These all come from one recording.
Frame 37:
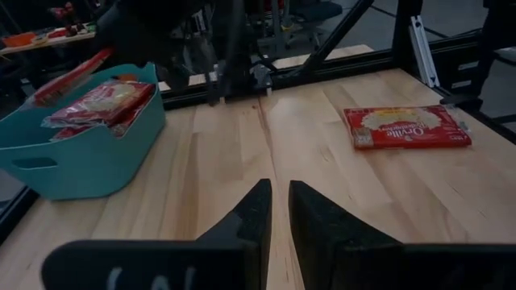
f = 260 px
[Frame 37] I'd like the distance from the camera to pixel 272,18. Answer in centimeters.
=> 309.1 cm
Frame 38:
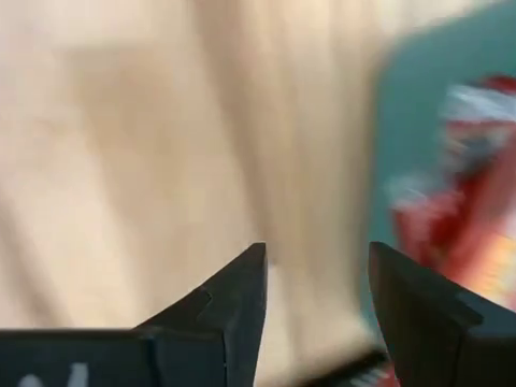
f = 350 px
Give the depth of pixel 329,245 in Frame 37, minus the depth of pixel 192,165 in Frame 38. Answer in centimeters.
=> -14.6 cm
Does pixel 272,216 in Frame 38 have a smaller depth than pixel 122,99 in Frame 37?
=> yes
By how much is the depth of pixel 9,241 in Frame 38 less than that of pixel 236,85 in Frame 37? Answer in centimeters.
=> 38.7 cm
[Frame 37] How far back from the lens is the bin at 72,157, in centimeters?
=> 33.1 cm
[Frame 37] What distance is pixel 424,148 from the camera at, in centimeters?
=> 38.0 cm
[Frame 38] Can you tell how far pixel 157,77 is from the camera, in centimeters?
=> 19.0 cm
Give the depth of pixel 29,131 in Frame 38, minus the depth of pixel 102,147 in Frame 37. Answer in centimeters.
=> -16.8 cm
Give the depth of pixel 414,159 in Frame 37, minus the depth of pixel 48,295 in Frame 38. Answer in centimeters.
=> 16.6 cm
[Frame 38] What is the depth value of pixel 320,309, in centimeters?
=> 27.3 cm
